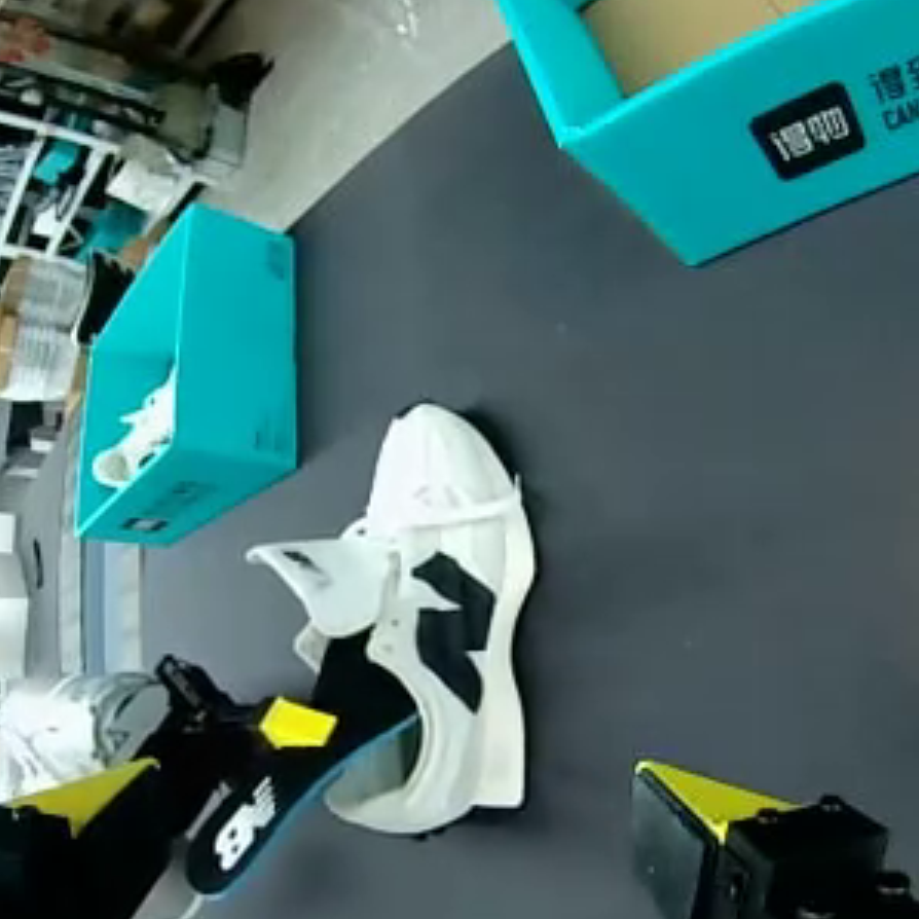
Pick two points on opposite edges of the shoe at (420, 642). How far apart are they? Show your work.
Real span ~ 21.7 cm
Edge pixels: (373, 492), (473, 807)
Apparent span = sqrt((473 - 373)**2 + (807 - 492)**2) = 330 px
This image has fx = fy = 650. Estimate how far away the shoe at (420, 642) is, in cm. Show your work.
Depth = focal length * real span / apparent span = 650 * 21.7 / 330 = 42.7 cm
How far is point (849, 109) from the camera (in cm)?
20.0
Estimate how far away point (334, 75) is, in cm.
229.2
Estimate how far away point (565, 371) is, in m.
0.414
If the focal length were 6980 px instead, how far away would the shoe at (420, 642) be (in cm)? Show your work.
Depth = focal length * real span / apparent span = 6980 * 21.7 / 330 = 459.0 cm
